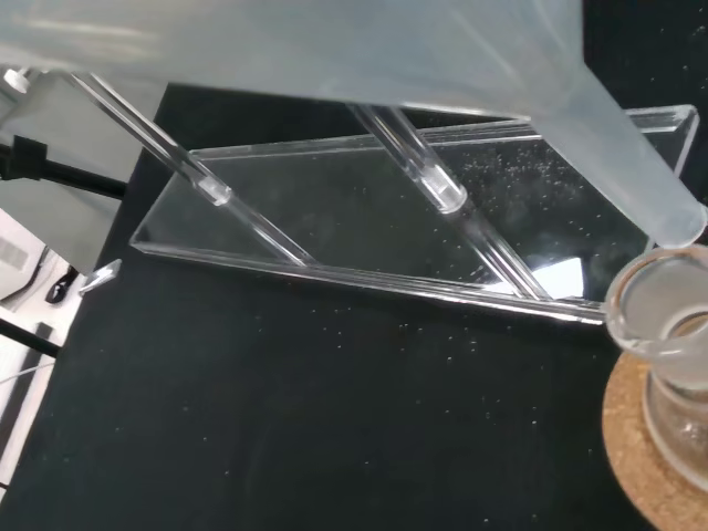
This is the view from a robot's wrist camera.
| larger camera distance point (x=379, y=228) or point (x=406, y=361) | point (x=379, y=228) |
| point (x=354, y=466) z distance from camera | 11.0 inches |
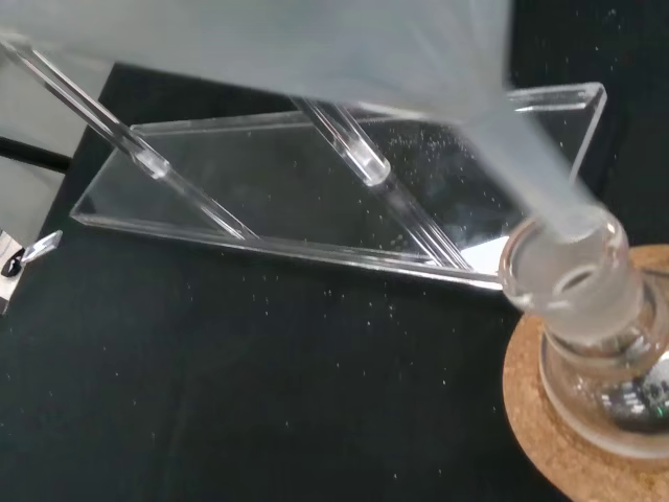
| larger camera distance point (x=301, y=321) or point (x=45, y=250) | point (x=45, y=250) |
| point (x=236, y=143) z distance from camera | 16.7 inches |
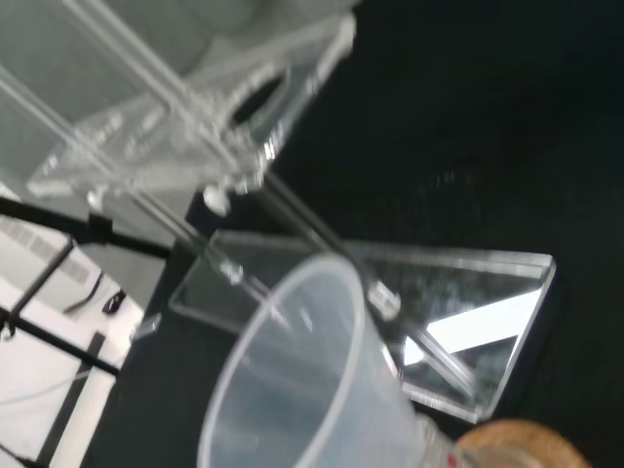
| larger camera distance point (x=542, y=389) or point (x=455, y=250) | point (x=455, y=250) |
| point (x=87, y=279) z distance from camera | 114.9 inches |
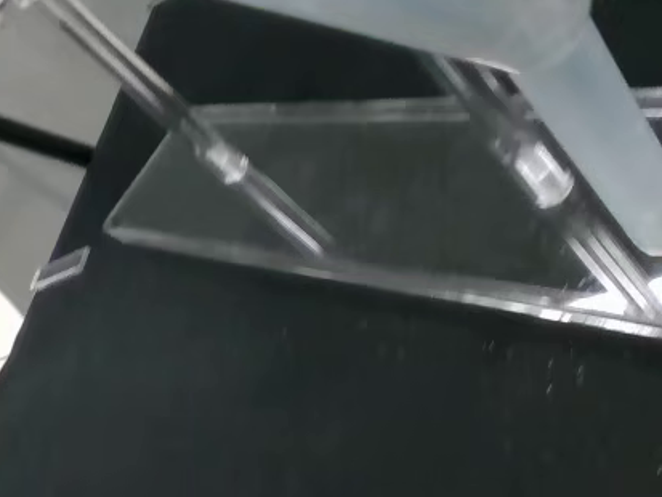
| larger camera distance point (x=42, y=74) or point (x=443, y=290) | point (x=42, y=74) |
| point (x=258, y=55) z distance from camera | 23.7 inches |
